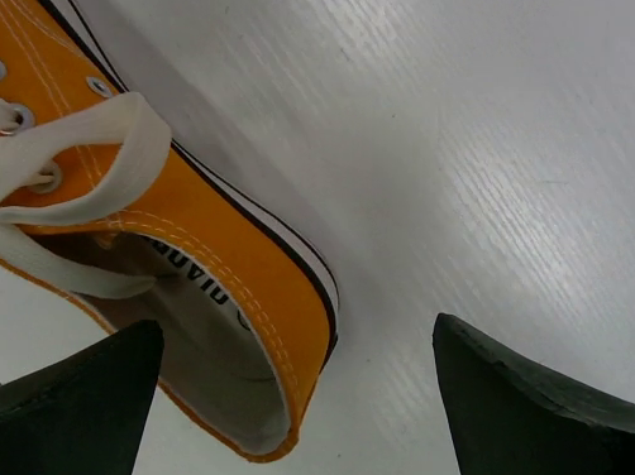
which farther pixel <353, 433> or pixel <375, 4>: pixel <353, 433>
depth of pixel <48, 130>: 12.4 centimetres
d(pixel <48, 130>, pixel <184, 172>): 3.5 centimetres
